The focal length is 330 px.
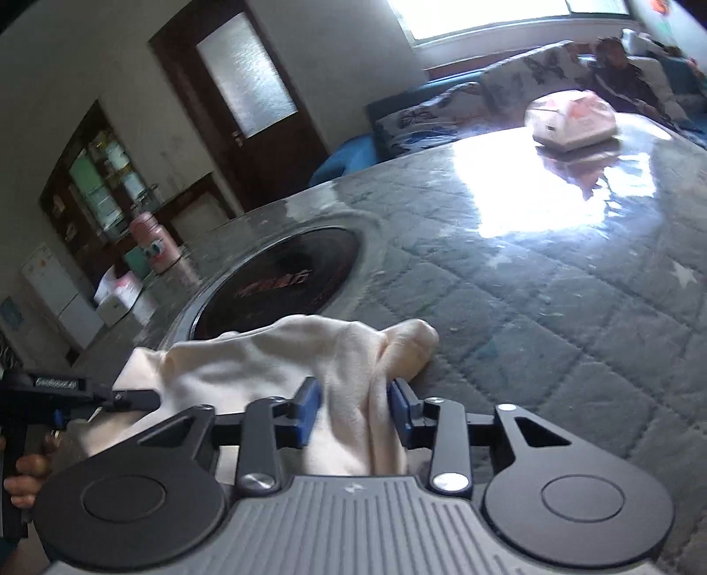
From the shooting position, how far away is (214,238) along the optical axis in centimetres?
68.9

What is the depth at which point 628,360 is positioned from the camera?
0.121 meters

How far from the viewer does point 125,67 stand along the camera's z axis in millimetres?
1643

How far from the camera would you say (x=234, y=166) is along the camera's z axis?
230.8 cm

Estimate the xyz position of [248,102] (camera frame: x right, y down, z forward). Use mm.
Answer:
(-813, -1588, 2112)

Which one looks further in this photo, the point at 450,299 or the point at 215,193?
the point at 215,193

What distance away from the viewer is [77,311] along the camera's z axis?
2.955 m

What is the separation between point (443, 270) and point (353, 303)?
0.076 m

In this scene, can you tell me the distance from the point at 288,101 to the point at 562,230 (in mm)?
2426

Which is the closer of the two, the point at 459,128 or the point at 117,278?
the point at 117,278

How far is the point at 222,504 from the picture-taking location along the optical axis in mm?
48

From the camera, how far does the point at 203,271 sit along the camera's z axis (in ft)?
1.721

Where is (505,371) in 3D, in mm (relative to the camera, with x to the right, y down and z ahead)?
(79, 34, 155)

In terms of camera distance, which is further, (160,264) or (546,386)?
(160,264)

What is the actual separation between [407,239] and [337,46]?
1.918m

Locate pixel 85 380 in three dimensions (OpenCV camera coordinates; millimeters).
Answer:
(-196, 54, 176)

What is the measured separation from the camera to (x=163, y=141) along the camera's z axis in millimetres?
2100

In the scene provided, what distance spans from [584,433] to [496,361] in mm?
65

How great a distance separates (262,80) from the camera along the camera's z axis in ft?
6.493

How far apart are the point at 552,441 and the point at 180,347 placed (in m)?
0.279

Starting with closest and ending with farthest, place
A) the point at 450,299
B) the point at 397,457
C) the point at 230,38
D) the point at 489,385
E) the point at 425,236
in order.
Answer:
the point at 397,457 < the point at 489,385 < the point at 450,299 < the point at 425,236 < the point at 230,38

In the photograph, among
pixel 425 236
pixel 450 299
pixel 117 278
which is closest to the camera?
pixel 450 299

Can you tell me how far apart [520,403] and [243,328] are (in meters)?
0.261
